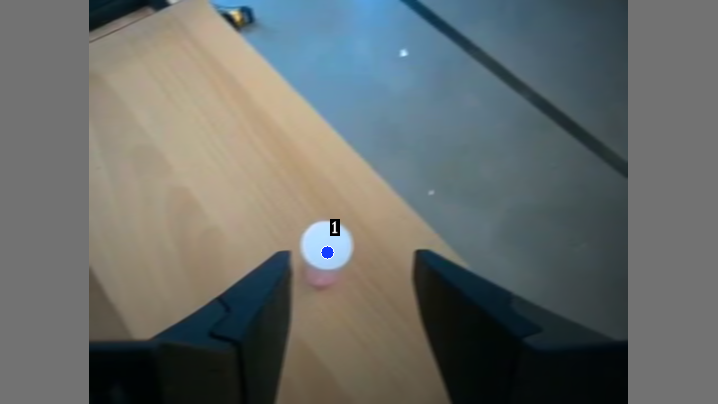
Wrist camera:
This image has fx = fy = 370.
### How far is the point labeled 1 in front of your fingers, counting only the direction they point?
about 6.8cm

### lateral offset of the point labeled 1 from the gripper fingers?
0.9cm left

